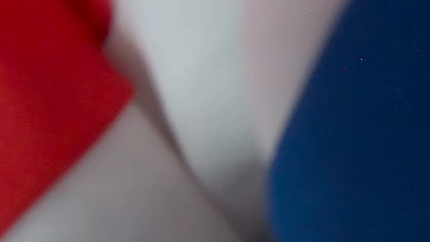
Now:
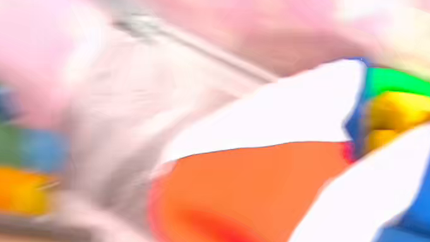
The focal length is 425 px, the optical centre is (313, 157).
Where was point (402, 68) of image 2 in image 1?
out of view
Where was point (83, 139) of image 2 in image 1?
out of view
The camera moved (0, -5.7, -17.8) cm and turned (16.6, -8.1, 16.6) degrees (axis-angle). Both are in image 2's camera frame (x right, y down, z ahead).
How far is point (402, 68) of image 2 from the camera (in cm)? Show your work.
Match in image 1: out of view, so can't triangulate
Estimated depth ≈ 32.6 cm
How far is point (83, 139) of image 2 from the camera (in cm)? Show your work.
Match in image 1: out of view, so can't triangulate
Estimated depth ≈ 57.7 cm
